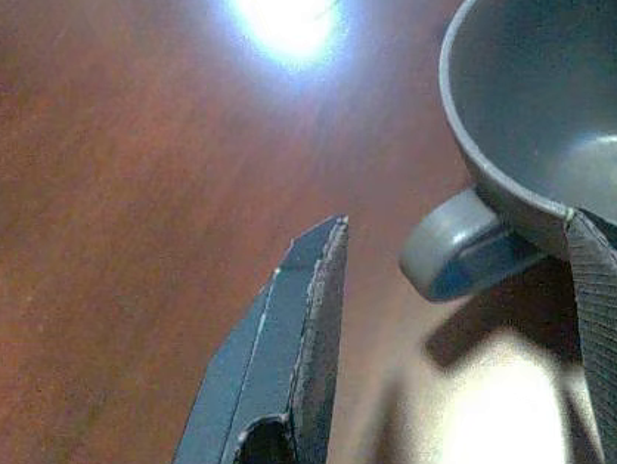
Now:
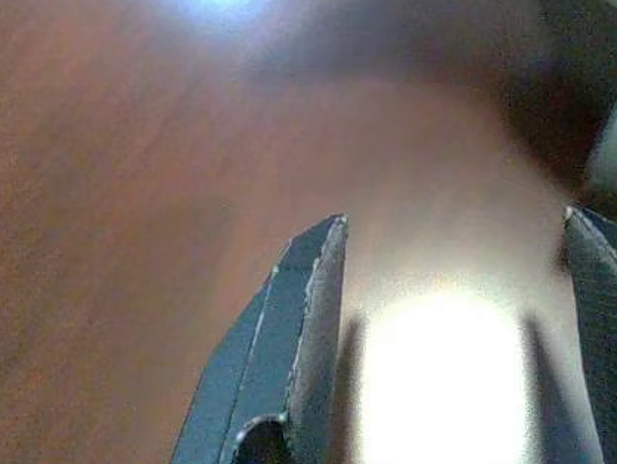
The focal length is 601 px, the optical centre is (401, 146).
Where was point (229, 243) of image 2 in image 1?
hidden
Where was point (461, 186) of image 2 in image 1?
hidden
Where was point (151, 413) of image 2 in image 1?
hidden
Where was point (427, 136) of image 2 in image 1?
hidden
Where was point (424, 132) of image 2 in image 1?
hidden
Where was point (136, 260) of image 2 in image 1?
[201, 324]
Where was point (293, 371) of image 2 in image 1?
on the gripper
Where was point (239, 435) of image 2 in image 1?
on the gripper
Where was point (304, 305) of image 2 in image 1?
on the gripper
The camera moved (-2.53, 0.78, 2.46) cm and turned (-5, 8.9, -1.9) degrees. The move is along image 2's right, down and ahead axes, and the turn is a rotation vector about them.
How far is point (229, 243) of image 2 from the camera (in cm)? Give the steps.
In image 1: hidden, so can't triangulate
Depth ≈ 16.8 cm
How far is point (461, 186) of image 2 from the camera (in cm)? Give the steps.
In image 1: hidden, so can't triangulate
Depth ≈ 17.7 cm
